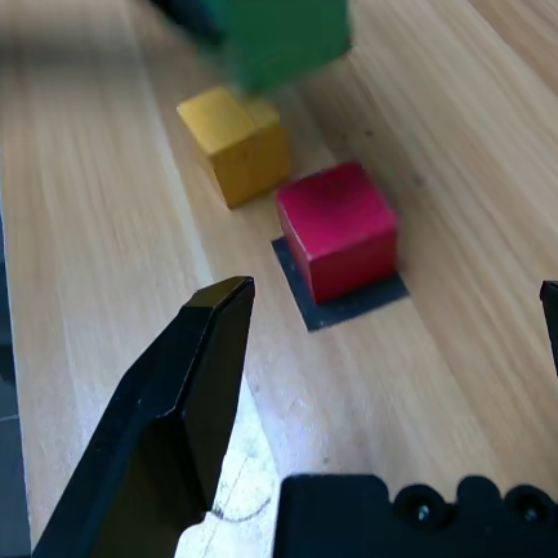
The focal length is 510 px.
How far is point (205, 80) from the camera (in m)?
0.32
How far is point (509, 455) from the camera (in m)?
0.19
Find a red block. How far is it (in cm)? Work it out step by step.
Pixel: (338, 221)
Opposite edges: (318, 173), (365, 285)
Apparent size = sqrt((365 - 318)^2 + (285 - 173)^2) = 121 px
Physical size: about 5.4 cm
Distance from the camera = focal length * physical size / apparent size = 510 * 5.4 / 121 = 22.8 cm
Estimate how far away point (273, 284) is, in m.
0.24
